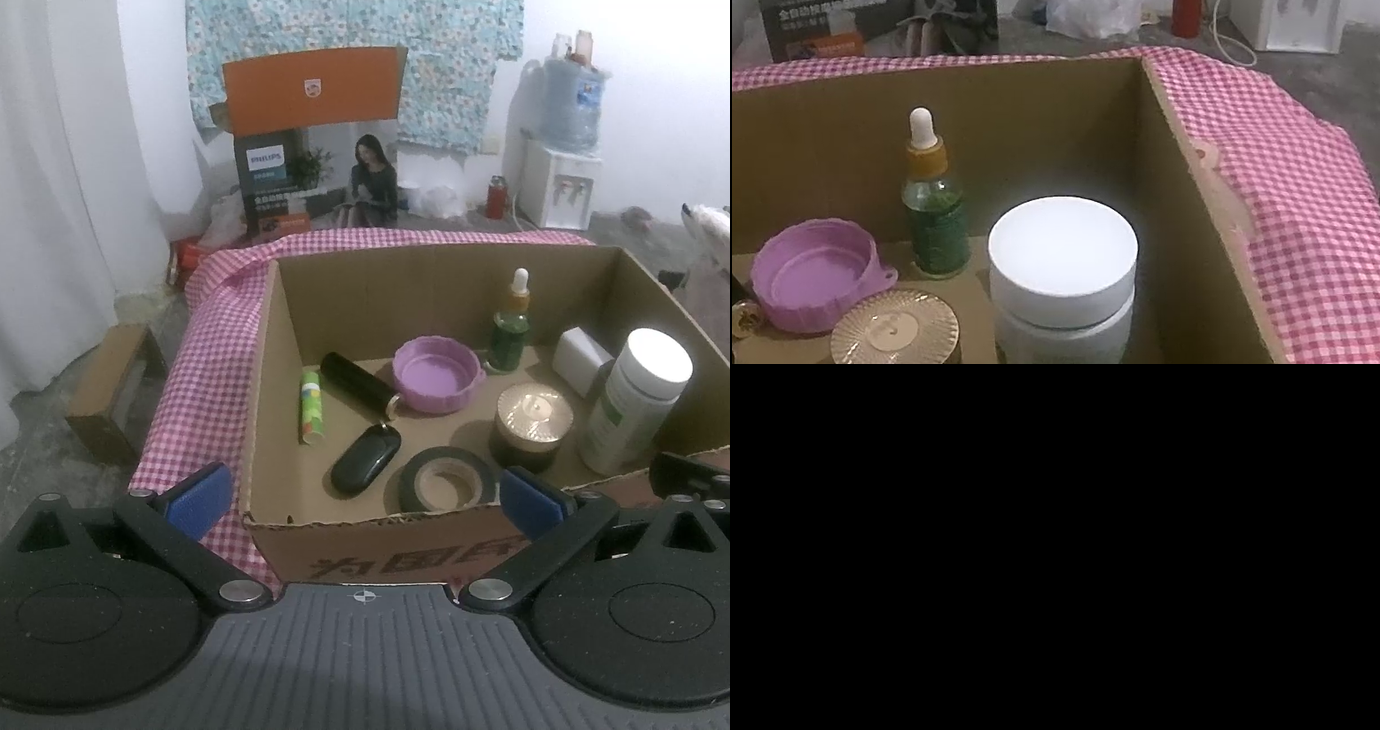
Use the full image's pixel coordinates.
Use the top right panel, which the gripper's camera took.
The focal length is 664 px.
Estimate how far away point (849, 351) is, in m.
0.272
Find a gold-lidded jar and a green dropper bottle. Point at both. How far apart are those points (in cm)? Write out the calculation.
Gold-lidded jar: pixel (897, 347), depth ≈ 27.1 cm
Green dropper bottle: pixel (934, 218), depth ≈ 33.6 cm
Gap across the image ≈ 5.7 cm
Depth gap = 33.6 − 27.1 = 6.5 cm
Straight-line distance = √(gap across the image² + depth gap²) = √(5.7² + 6.5²) = 8.6 cm
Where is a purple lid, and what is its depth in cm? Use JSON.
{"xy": [819, 276], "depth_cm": 35.8}
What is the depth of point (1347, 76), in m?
1.500
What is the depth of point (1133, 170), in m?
0.354
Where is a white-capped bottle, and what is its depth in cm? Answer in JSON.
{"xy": [1062, 307], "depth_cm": 20.7}
